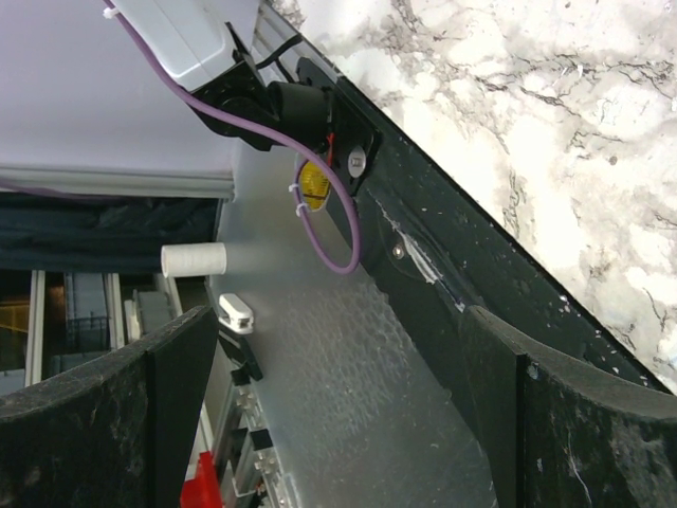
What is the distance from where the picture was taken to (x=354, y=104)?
44.6 cm

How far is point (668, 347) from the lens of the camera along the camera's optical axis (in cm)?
20.6

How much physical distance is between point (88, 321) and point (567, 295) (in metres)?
2.409

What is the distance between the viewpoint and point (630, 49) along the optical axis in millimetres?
217

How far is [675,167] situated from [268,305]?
1.815 feet

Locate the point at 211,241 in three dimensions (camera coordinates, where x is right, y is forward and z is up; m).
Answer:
(-0.255, 0.932, 0.024)

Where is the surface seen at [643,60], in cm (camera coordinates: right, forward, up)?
(14.6, 21.2, 9.3)

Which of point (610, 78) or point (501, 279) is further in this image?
point (501, 279)

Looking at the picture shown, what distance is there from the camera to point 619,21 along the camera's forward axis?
0.222 metres

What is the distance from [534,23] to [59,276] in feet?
8.627

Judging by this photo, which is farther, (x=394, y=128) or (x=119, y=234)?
(x=119, y=234)

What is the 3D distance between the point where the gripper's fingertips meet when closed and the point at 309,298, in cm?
40.2

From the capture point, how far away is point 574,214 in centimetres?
24.6

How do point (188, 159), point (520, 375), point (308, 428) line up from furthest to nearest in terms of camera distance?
point (188, 159) > point (308, 428) > point (520, 375)

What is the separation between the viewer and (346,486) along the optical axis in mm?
485

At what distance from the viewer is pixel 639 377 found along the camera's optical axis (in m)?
0.219

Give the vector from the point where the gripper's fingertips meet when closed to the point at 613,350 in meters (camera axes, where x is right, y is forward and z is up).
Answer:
(0.143, 0.081, -0.031)

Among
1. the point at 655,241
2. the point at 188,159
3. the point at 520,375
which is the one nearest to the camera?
the point at 520,375

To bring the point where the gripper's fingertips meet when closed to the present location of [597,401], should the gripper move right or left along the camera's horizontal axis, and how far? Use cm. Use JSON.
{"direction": "right", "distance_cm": 4.1}

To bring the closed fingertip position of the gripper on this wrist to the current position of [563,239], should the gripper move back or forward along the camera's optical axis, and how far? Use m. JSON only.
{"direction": "forward", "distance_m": 0.103}

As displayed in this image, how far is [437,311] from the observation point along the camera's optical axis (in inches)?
13.58

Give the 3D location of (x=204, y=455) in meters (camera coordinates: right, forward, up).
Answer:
(-0.265, 0.915, -0.401)

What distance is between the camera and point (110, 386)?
0.086 metres

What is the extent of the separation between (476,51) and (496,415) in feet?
0.878

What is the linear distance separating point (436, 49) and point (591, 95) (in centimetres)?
14.0

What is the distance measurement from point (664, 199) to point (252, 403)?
67.1 centimetres

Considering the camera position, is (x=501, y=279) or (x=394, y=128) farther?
(x=394, y=128)
